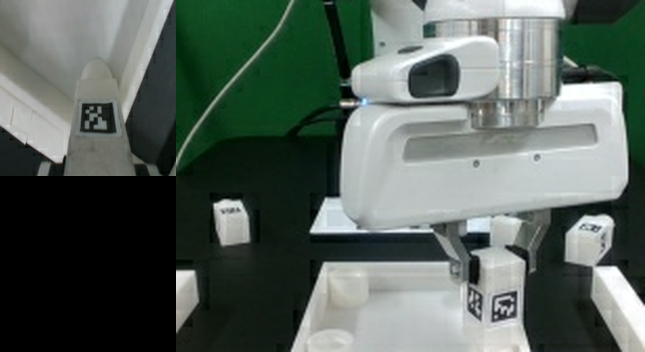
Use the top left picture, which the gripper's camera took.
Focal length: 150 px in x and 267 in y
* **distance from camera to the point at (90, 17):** 13 centimetres
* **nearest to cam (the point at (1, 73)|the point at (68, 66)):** the point at (1, 73)
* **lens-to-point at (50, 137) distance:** 13 centimetres
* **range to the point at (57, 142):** 13 centimetres
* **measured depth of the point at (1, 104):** 12 centimetres
